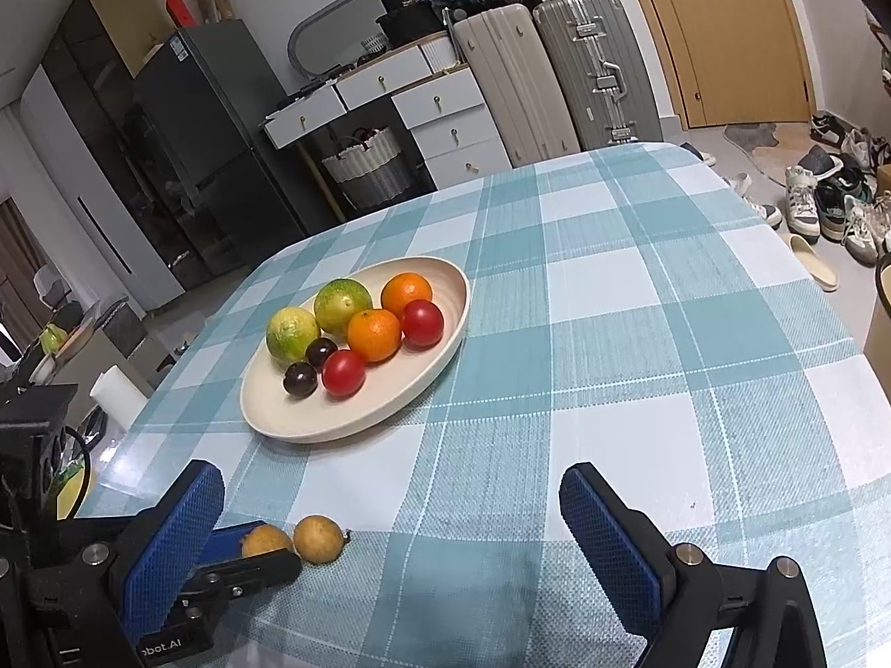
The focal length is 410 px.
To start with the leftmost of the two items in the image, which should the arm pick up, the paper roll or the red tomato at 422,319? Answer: the paper roll
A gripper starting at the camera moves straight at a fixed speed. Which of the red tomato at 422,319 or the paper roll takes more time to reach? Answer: the paper roll
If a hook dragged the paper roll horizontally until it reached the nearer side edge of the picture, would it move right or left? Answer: left
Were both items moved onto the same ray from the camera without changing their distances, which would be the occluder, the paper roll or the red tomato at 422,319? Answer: the red tomato
